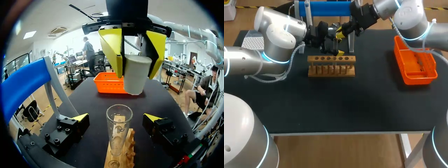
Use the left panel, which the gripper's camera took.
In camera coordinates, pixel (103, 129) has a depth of 0.25 m.
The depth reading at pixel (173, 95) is 1.64 m.
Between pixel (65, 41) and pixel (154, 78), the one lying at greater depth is pixel (65, 41).
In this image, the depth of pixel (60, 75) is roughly 3.42 m.
